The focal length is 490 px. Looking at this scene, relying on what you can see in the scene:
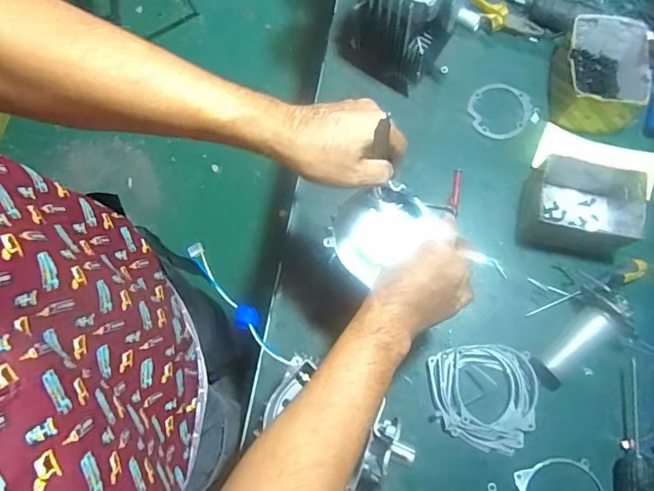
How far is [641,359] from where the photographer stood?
0.669m

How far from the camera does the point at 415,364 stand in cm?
70.0

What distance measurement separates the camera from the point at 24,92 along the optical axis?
338 mm

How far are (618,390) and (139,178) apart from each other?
1413 millimetres

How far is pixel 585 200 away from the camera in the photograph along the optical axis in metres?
0.744

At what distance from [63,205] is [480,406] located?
573mm

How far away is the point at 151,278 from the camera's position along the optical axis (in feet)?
1.355

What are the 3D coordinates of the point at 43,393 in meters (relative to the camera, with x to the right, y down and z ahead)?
(-0.124, 0.065, 0.224)

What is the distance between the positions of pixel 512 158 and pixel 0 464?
2.437ft

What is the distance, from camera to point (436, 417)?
2.219 feet

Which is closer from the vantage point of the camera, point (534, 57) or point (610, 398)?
point (610, 398)

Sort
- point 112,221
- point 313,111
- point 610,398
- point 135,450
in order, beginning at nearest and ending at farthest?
point 135,450 → point 112,221 → point 313,111 → point 610,398

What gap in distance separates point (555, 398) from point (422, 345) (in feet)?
0.662

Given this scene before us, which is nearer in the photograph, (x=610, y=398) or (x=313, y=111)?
(x=313, y=111)

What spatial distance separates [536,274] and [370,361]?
41.0cm

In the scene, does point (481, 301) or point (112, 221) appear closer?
point (112, 221)

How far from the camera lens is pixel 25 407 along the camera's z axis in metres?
0.214

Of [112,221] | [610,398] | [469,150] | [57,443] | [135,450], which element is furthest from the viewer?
[469,150]

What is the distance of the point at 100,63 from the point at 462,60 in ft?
2.137

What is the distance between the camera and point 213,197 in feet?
5.218

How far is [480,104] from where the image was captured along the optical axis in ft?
2.650

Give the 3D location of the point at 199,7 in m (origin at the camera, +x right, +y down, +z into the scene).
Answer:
(-0.453, -0.859, 1.798)

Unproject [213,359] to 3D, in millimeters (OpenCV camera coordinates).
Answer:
(-233, 237, 1041)
